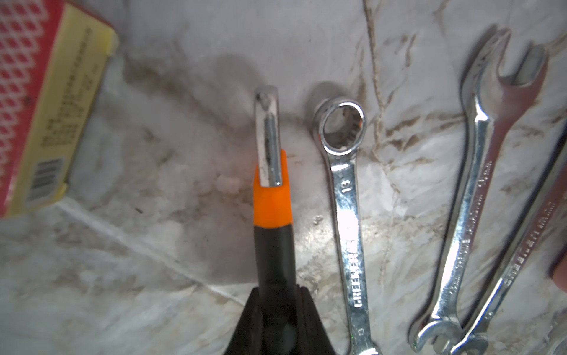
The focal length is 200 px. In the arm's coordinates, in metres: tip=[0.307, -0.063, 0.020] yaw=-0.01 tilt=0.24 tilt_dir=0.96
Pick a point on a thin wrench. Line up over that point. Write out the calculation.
Thin wrench: at (479, 321)
Where the gripper would land: (280, 297)
Gap right in the picture ≈ 0.136 m
Gap up in the picture ≈ -0.045 m
Picture right, in the arm's axes = (cos(yaw), sin(yaw)) = (cos(-0.01), sin(-0.01)) = (1.000, -0.010)
Picture up, in the arm's axes = (-sin(yaw), cos(yaw)) = (0.010, 1.000)
Move = gap right · picture right + gap up · picture up = 0.136 · (1.000, -0.010) + (-0.045) · (0.010, 1.000) = (0.136, -0.046) m
New position = tip + move = (0.307, -0.063) + (0.136, -0.046) = (0.443, -0.109) m
Distance to move = √(0.136² + (-0.046)²) = 0.144 m
Already lined up (within 0.02 m)? 0.144 ≥ 0.02, so no
